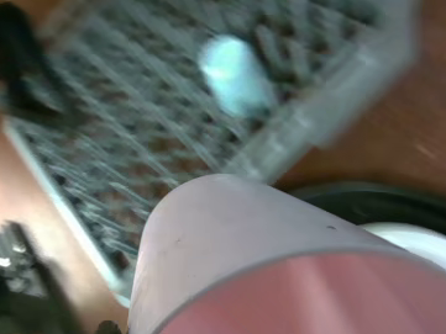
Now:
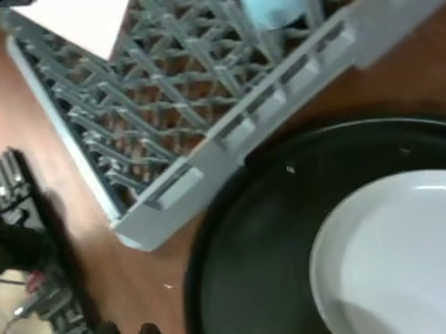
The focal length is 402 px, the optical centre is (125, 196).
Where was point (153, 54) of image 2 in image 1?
[140, 136]
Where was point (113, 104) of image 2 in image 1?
[106, 179]
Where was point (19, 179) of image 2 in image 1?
[18, 249]
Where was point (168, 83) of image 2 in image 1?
[155, 160]
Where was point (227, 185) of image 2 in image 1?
hidden
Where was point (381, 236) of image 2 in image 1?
hidden
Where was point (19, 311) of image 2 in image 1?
out of view
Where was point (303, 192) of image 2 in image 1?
hidden
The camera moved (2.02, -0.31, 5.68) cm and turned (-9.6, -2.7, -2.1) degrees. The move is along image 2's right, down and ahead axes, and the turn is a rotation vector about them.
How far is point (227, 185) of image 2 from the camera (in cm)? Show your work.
Match in image 1: hidden, so can't triangulate
Depth ≈ 45.5 cm
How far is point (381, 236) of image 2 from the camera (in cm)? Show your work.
Match in image 1: hidden, so can't triangulate
Depth ≈ 37.5 cm
